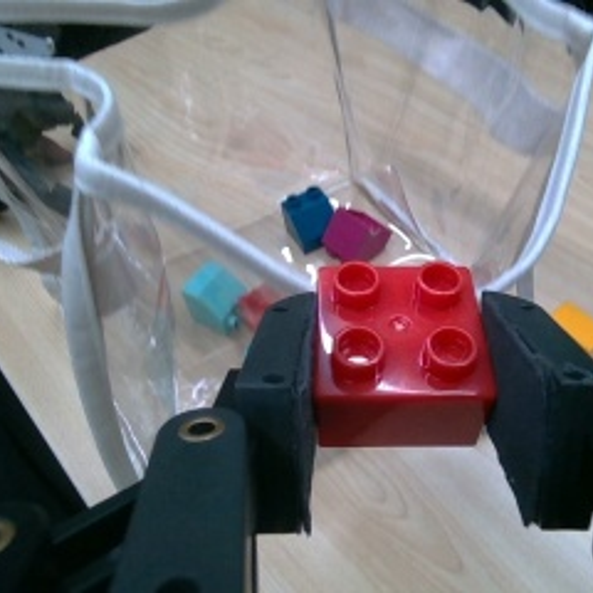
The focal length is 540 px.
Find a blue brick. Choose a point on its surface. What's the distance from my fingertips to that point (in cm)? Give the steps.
Where the fingertips would meet: at (394, 328), depth ≈ 11.2 cm
Blue brick: at (213, 290), depth ≈ 34.2 cm
Forward = object depth − fingertip depth = 34.2 − 11.2 = 23.0 cm
Right of the fingertips ≈ -9.7 cm
Down from the fingertips ≈ -1.1 cm
Distance = √(forward² + right² + down²) = √(23.0² + (-9.7)² + (-1.1)²) = 25.0 cm
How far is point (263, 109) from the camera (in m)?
0.510
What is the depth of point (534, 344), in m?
0.081
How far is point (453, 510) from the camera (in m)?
0.279
